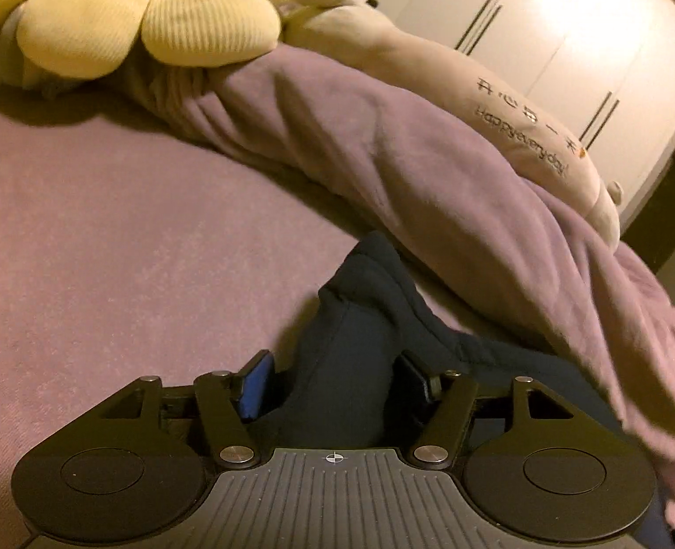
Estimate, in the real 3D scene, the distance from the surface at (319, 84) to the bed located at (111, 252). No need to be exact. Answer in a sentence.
They're about 23 centimetres apart.
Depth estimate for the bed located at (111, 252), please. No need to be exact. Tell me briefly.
Roughly 16 centimetres.
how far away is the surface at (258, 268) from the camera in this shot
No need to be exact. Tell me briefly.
Depth: 21 centimetres.
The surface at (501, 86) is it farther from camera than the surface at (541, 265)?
Yes.
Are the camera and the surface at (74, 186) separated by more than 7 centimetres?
Yes.
